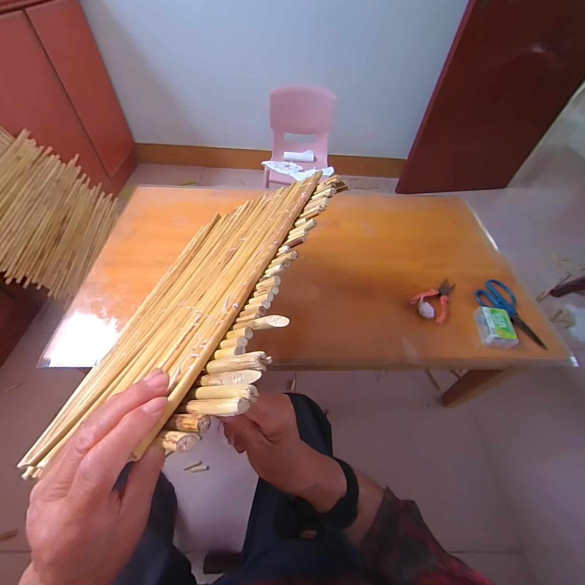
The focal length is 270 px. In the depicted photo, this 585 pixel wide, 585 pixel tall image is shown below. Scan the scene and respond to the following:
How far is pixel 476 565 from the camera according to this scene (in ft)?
2.198

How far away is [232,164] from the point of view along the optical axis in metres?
1.648

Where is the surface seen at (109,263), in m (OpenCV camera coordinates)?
(-0.440, -0.069, 0.654)

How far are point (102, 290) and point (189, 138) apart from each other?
4.892ft

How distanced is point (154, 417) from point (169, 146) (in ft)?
5.989

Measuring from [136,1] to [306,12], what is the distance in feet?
2.704

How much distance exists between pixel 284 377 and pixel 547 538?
32.96 inches

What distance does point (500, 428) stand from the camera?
0.756 metres

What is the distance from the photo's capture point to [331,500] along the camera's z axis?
286mm

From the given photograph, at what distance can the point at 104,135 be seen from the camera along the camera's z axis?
1.240 meters

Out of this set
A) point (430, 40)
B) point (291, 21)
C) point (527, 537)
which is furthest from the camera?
point (291, 21)

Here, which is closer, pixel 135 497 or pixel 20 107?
pixel 135 497

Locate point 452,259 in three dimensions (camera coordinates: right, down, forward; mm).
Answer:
(424, -87, 718)

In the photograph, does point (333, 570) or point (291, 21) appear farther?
point (291, 21)

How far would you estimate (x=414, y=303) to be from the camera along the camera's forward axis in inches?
23.25

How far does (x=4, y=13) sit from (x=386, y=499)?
1.512 m

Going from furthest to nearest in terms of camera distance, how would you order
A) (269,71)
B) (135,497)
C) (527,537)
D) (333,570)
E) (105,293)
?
(269,71)
(527,537)
(105,293)
(333,570)
(135,497)

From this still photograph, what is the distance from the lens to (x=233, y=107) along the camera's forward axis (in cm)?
161.8

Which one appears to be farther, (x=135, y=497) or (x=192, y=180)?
(x=192, y=180)

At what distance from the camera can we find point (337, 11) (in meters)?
1.267

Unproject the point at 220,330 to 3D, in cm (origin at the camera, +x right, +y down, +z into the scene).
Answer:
(-6.1, 3.2, 22.9)

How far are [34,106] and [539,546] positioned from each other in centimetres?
206.8

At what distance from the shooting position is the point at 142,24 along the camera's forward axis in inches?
54.07
